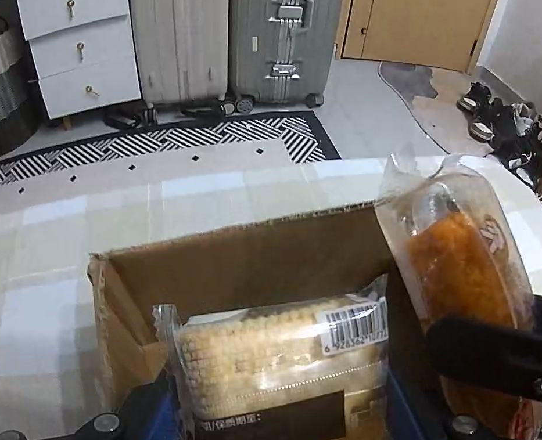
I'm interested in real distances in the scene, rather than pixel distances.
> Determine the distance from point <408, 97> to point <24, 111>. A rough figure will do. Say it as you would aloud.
one hundred sixty-six centimetres
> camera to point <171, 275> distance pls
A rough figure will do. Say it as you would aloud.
seventeen centimetres
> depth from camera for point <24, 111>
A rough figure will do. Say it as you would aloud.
one hundred twelve centimetres
